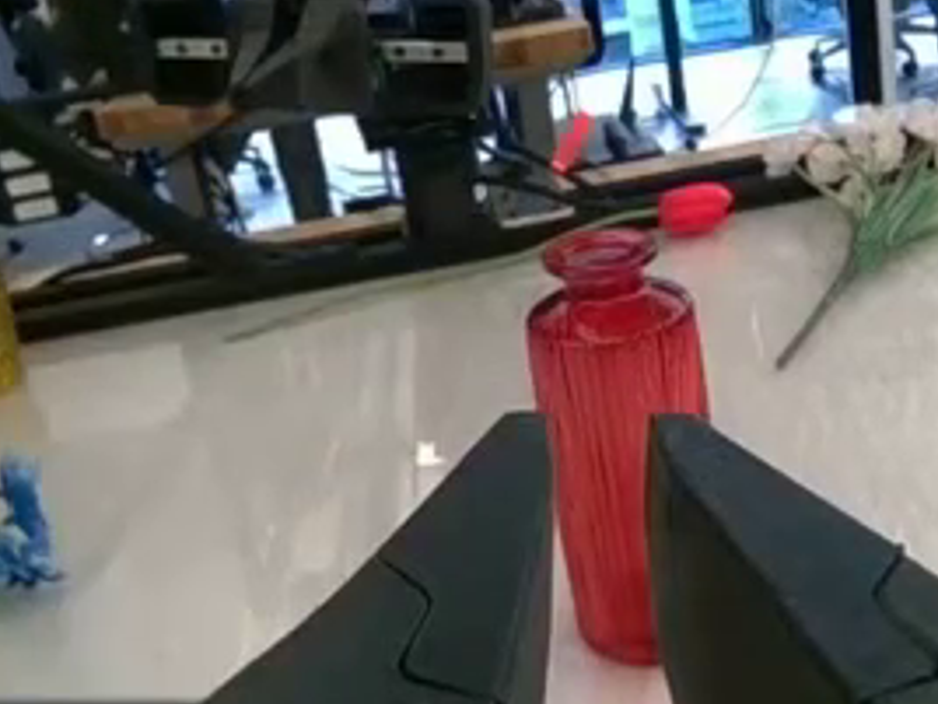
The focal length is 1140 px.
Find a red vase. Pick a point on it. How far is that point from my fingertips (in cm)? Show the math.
Where the fingertips would meet: pixel (623, 471), depth ≈ 10.9 cm
Red vase: pixel (614, 443), depth ≈ 33.5 cm
Forward = object depth − fingertip depth = 33.5 − 10.9 = 22.6 cm
Right of the fingertips ≈ 1.9 cm
Down from the fingertips ≈ 3.0 cm
Total distance = √(forward² + right² + down²) = √(22.6² + 1.9² + 3.0²) = 22.9 cm
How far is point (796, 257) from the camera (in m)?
0.68
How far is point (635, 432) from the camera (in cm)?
33.4
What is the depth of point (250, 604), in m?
0.43
